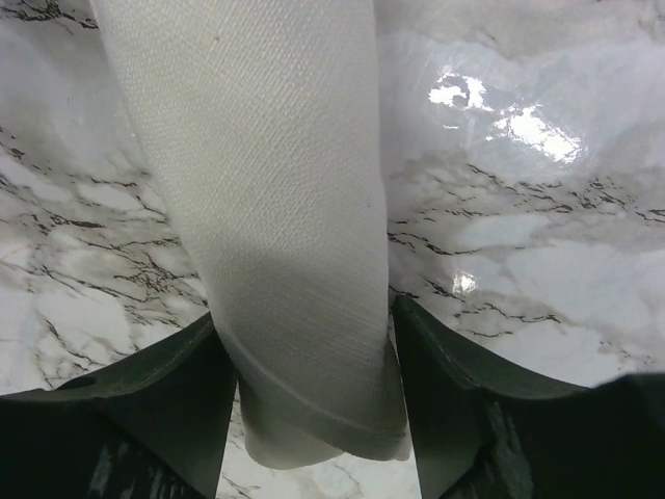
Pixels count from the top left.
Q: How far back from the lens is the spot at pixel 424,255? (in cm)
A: Depth: 14.3cm.
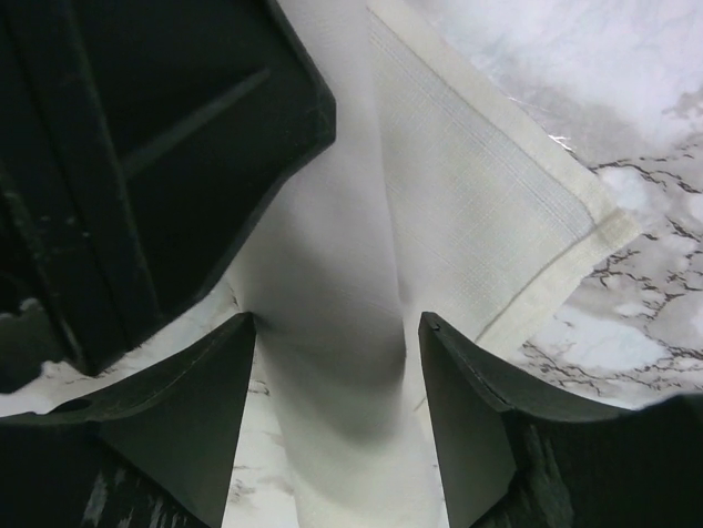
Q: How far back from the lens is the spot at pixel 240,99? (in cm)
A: Depth: 7.6cm.
